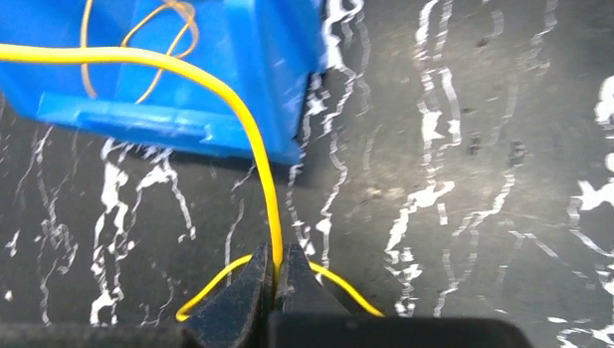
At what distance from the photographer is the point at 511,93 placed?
23.0 cm

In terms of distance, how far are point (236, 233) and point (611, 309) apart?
0.195m

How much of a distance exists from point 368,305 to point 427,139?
0.095 meters

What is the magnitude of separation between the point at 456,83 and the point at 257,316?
0.197 meters

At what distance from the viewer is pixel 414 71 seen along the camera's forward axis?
0.244 metres

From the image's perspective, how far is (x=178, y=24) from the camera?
0.280 meters

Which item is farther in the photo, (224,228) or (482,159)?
(224,228)

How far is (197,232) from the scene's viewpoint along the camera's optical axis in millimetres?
256

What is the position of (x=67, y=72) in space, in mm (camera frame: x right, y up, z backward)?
(-136, 57, -245)

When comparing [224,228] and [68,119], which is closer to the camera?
[68,119]

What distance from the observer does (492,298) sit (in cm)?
21.4

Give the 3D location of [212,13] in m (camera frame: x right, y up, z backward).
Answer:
(-0.059, 0.100, -0.276)

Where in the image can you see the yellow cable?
(128, 56)

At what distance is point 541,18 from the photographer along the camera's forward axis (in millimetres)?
234

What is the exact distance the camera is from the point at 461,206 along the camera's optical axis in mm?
225

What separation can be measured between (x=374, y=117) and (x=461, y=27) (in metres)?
0.068

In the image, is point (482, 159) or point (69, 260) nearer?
point (482, 159)

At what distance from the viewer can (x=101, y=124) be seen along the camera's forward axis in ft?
0.737
